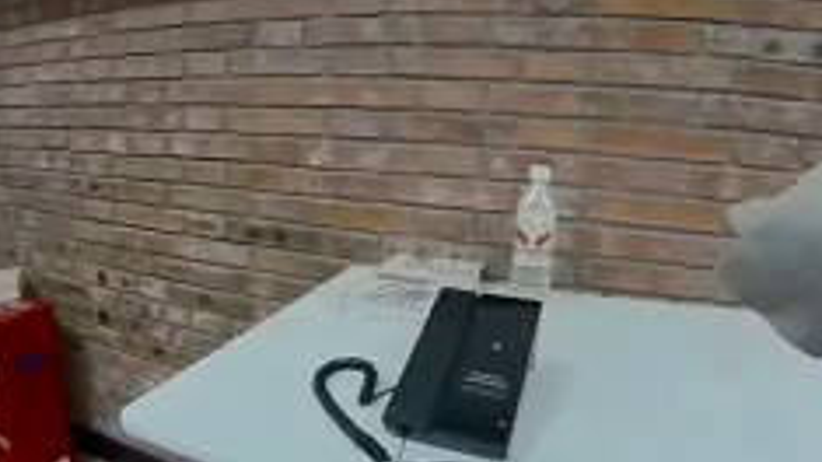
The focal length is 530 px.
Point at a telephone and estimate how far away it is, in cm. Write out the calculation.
Pixel: (470, 358)
Endpoints: (410, 354), (522, 382)
Size in pixels = √((522 - 410)² + (382 - 354)²) = 115 px
True size ≈ 11.6 cm
Distance = focal length · true size / size in pixels = 530 · 11.6 / 115 = 53.5 cm
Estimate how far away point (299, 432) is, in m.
0.486
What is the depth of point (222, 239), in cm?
114.3
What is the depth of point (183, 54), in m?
1.106
